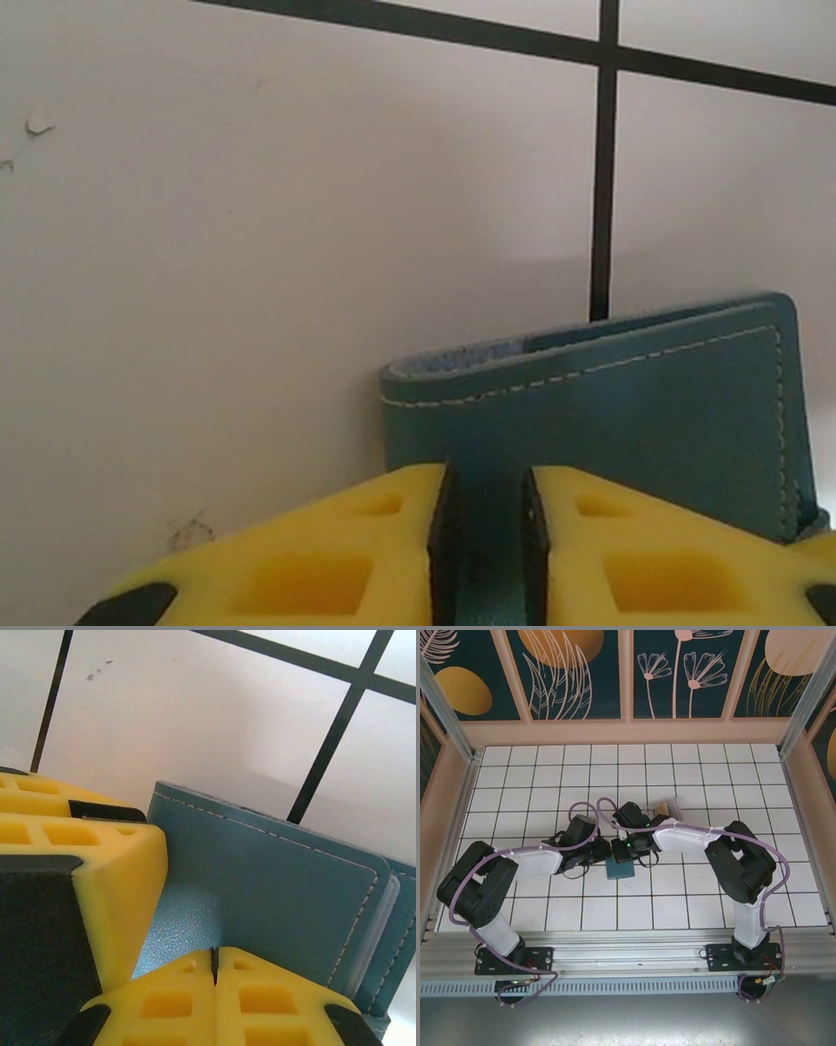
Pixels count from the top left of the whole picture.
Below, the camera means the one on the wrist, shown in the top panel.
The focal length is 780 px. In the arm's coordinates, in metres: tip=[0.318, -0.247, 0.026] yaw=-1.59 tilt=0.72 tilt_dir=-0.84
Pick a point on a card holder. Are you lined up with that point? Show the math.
Card holder: at (643, 402)
Spot straight below the gripper: (487, 499)
Gap right in the picture ≈ 0.026 m
Gap up in the picture ≈ 0.009 m
Picture right, in the arm's axes = (cos(yaw), sin(yaw)) = (cos(-1.59), sin(-1.59)) = (-0.019, -1.000)
Picture up, in the arm's axes = (-sin(yaw), cos(yaw)) = (1.000, -0.019)
Move = gap right · picture right + gap up · picture up = 0.026 · (-0.019, -1.000) + 0.009 · (1.000, -0.019) = (0.009, -0.026) m
Target = tip + move = (0.318, -0.247) + (0.009, -0.026) = (0.327, -0.273) m
Distance to move = √(0.009² + (-0.026)²) = 0.028 m
Lined up (within 0.02 m)? 0.028 ≥ 0.02, so no
